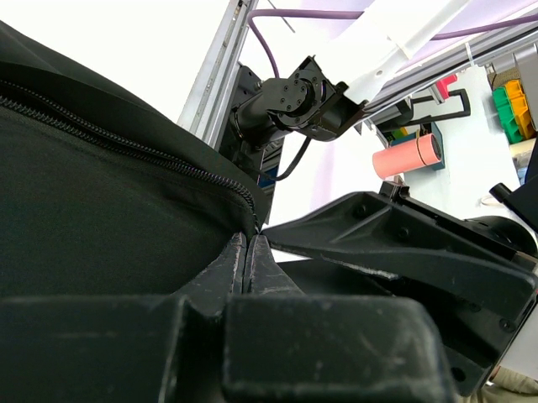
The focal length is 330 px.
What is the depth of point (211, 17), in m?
0.462
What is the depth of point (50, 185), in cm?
18.6
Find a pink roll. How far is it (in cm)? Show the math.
Pixel: (408, 155)
Endpoints: (401, 143), (410, 170)
Apparent span = √((410 - 401)² + (170 - 143)²) = 28 px
Real span ≈ 6.4 cm
Depth = focal length × real span / apparent span = 330 × 6.4 / 28 = 75.4 cm
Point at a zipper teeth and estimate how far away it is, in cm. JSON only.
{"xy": [126, 143], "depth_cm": 20.0}
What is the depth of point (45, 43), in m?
0.277
